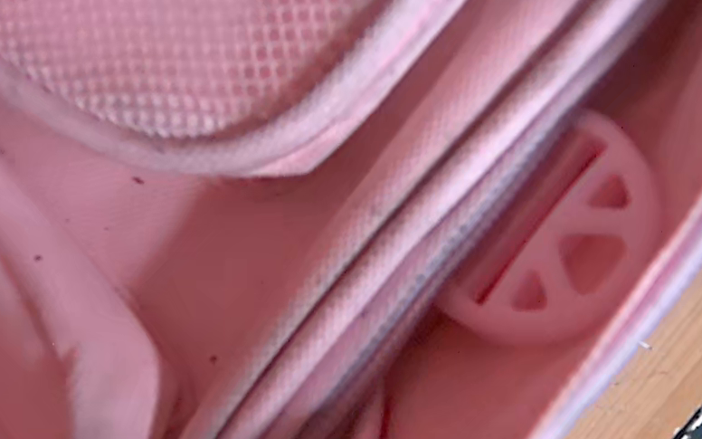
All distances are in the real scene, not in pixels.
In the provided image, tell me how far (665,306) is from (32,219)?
3.48 inches

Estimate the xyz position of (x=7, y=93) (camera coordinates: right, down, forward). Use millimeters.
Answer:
(-47, -16, 84)

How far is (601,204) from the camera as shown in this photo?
74mm

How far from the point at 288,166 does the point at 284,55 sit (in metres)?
0.013

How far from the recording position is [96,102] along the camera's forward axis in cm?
8.0

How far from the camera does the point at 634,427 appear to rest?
0.841 ft

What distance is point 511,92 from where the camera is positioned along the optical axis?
0.075m

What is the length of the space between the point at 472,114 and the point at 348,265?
2.3 cm

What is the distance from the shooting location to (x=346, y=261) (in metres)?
0.077

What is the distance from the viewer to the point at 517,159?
0.077 metres

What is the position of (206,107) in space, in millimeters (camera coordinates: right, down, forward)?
(-18, -13, 78)

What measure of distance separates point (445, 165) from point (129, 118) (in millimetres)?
41

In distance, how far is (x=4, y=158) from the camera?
0.313 feet

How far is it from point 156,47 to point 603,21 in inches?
2.16

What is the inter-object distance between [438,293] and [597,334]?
21mm

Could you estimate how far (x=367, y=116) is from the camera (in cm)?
8.3

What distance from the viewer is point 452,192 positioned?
7.6 cm

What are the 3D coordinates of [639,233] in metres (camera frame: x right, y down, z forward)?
(0.033, 0.002, 0.069)
